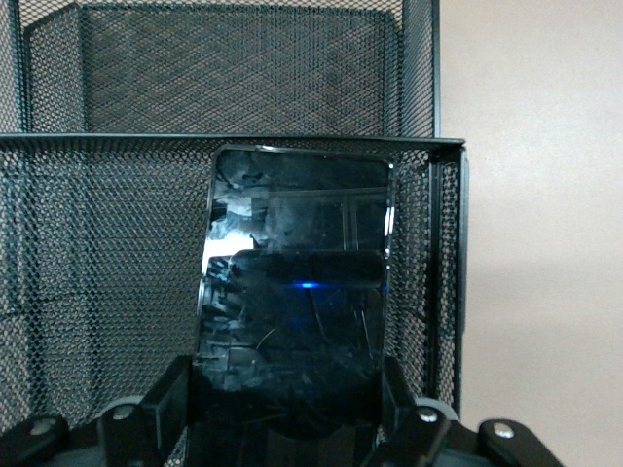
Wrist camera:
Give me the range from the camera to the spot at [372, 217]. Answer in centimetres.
Approximately 14.6 cm.
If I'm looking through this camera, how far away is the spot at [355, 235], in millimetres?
Approximately 146 mm.
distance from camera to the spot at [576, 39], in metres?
Approximately 0.307 m.
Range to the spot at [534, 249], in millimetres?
Approximately 314 mm.
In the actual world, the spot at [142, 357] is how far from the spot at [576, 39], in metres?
Approximately 0.439 m.
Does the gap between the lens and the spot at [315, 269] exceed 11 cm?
Yes.
